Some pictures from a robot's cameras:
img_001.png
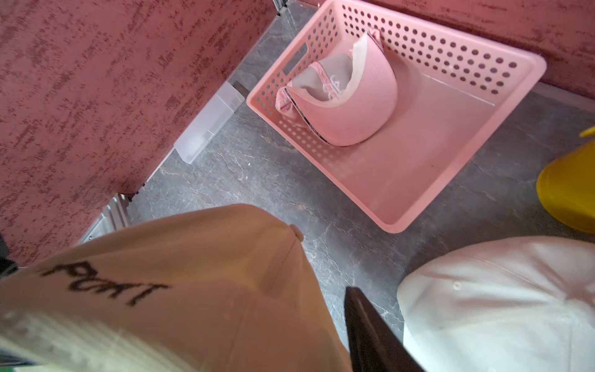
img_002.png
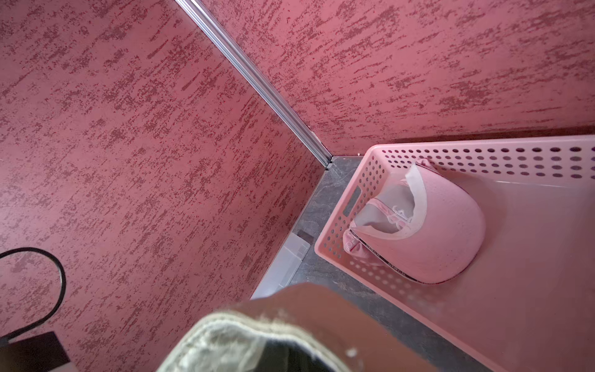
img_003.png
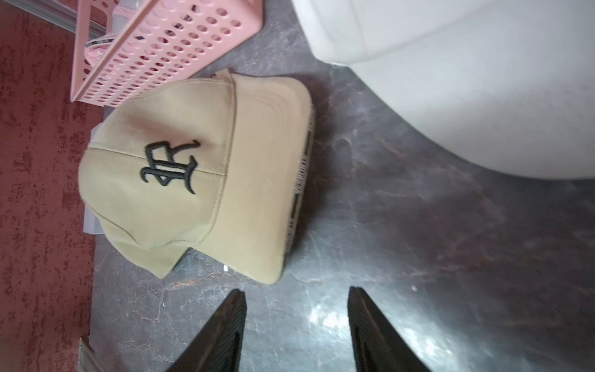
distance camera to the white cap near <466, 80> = 10 centimeters.
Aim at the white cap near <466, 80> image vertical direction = Up.
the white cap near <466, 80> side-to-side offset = Right by 8 centimeters.
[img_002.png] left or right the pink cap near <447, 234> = Right.
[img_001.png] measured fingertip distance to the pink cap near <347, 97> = 37 centimeters.
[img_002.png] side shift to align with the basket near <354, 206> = Right by 13 centimeters.
